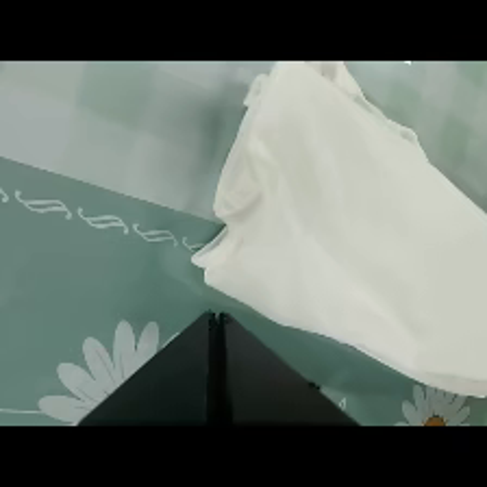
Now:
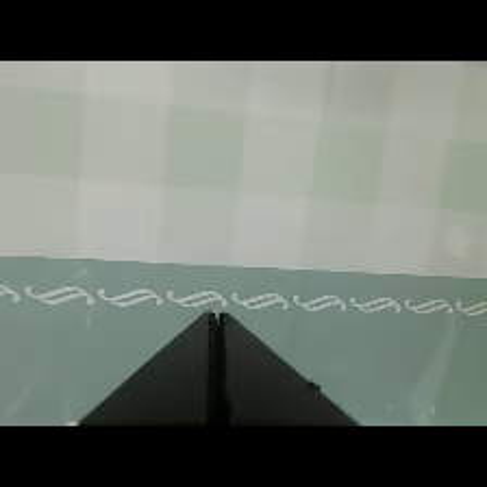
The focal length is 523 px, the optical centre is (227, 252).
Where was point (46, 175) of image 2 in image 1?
[115, 120]
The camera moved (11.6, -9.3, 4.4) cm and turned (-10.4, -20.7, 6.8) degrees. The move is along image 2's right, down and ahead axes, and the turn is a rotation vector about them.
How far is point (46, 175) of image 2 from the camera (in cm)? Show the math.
In image 1: (115, 120)
Lens distortion: small
With the camera's turn undone = (115, 120) rotated by (10.4, 20.7, -6.8) degrees = (284, 19)
Shift in x = 284 - 46 = 238 px
Pixels from centre = 284 - 227 = 57 px
Depth = (focal length * move right - pixels from centre * move ahead) / shift = (523 * 11.6 - 57 * 4.4) / 238 = (6066.8 - 250.8) / 238 = 5816 / 238 = 24.4 cm
